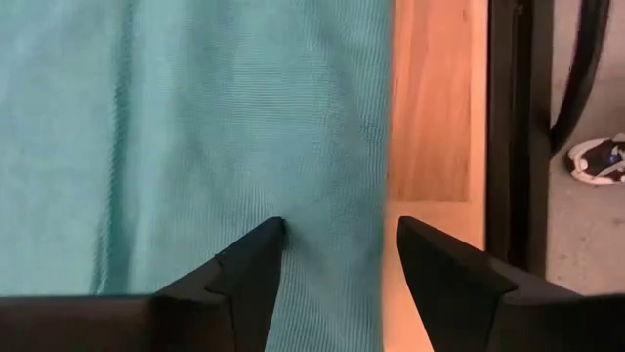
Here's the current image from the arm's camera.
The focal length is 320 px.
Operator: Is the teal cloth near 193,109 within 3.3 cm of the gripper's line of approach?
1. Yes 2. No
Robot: 2. No
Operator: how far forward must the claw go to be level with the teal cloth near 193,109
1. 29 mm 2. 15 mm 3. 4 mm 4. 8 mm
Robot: 1. 29 mm
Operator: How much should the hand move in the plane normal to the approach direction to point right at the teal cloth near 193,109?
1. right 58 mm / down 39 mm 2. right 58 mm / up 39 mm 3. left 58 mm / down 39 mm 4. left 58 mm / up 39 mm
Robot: 4. left 58 mm / up 39 mm
